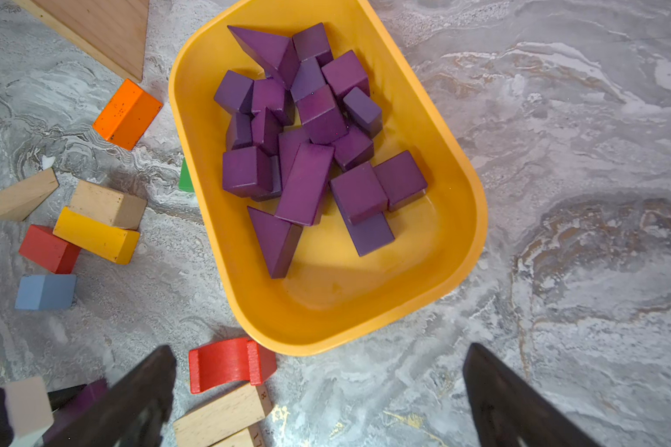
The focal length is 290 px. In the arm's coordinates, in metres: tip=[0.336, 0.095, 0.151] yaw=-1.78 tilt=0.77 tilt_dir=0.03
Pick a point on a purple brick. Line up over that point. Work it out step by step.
Purple brick: pixel (298, 209)
Spot straight below the gripper: (346, 330)
Gap right in the picture ≈ -0.037 m
Gap up in the picture ≈ 0.073 m
Picture right, in the arm's axes = (cos(yaw), sin(yaw)) = (cos(-1.78), sin(-1.78)) = (-0.208, -0.978)
Picture up, in the arm's axes = (-sin(yaw), cos(yaw)) = (0.978, -0.208)
Move = gap right · picture right + gap up · picture up = -0.037 · (-0.208, -0.978) + 0.073 · (0.978, -0.208) = (0.079, 0.021) m
Goal = tip + move = (0.336, 0.095) + (0.079, 0.021) = (0.415, 0.116) m
Length of the move = √(0.079² + 0.021²) = 0.082 m
Lined up before the move (within 0.02 m)? 0.082 ≥ 0.02, so no
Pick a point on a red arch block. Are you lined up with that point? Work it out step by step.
Red arch block: pixel (231, 360)
Spot straight below the gripper: (346, 330)
Gap right in the picture ≈ -0.097 m
Gap up in the picture ≈ -0.029 m
Picture right, in the arm's axes = (cos(yaw), sin(yaw)) = (cos(-1.78), sin(-1.78)) = (-0.208, -0.978)
Picture up, in the arm's axes = (-sin(yaw), cos(yaw)) = (0.978, -0.208)
Move = gap right · picture right + gap up · picture up = -0.097 · (-0.208, -0.978) + (-0.029) · (0.978, -0.208) = (-0.008, 0.101) m
Goal = tip + move = (0.336, 0.095) + (-0.008, 0.101) = (0.328, 0.196) m
Length of the move = √((-0.008)² + 0.101²) = 0.101 m
Lined up (within 0.02 m)? 0.101 ≥ 0.02, so no
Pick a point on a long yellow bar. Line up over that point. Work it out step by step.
Long yellow bar: pixel (112, 242)
Spot straight below the gripper: (346, 330)
Gap right in the picture ≈ -0.228 m
Gap up in the picture ≈ 0.059 m
Picture right, in the arm's axes = (cos(yaw), sin(yaw)) = (cos(-1.78), sin(-1.78)) = (-0.208, -0.978)
Picture up, in the arm's axes = (-sin(yaw), cos(yaw)) = (0.978, -0.208)
Move = gap right · picture right + gap up · picture up = -0.228 · (-0.208, -0.978) + 0.059 · (0.978, -0.208) = (0.105, 0.211) m
Goal = tip + move = (0.336, 0.095) + (0.105, 0.211) = (0.441, 0.306) m
Length of the move = √(0.105² + 0.211²) = 0.236 m
Lined up before the move (within 0.02 m)? 0.236 ≥ 0.02, so no
